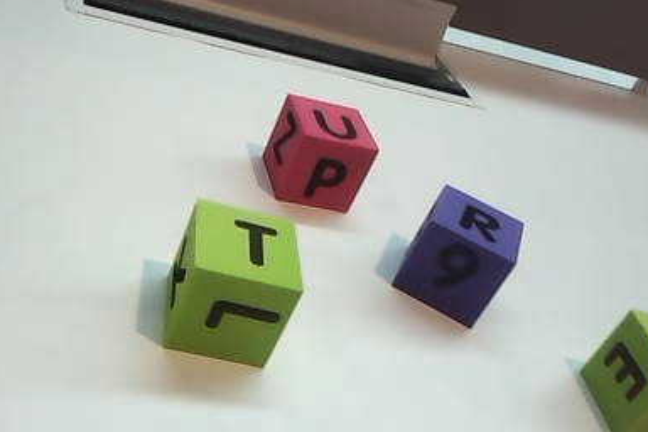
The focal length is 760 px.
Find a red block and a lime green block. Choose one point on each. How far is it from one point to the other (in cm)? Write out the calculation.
Red block: at (323, 147), depth ≈ 46.0 cm
Lime green block: at (237, 274), depth ≈ 32.4 cm
Offset across the image ≈ 7.9 cm
Depth offset = 46.0 - 32.4 = 13.6 cm
Distance = sqrt(offset across the image^2 + depth offset^2) = sqrt(7.9^2 + 13.6^2) = 15.7 cm
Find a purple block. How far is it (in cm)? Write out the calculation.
Pixel: (464, 248)
Edge pixels: (434, 306), (489, 205)
Apparent span = sqrt((489 - 434)^2 + (306 - 205)^2) = 115 px
True span ≈ 6.8 cm
Distance from the camera = focal length * true span / apparent span = 760 * 6.8 / 115 = 44.9 cm
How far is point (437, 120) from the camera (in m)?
0.669
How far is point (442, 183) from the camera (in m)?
0.576
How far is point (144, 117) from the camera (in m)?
0.507
